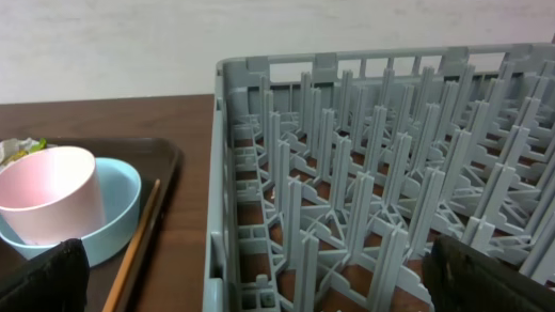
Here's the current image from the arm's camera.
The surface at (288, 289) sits 27cm from the camera.
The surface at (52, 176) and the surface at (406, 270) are 29cm apart.
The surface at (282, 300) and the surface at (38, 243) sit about 18cm from each other.
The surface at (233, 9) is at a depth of 54cm.
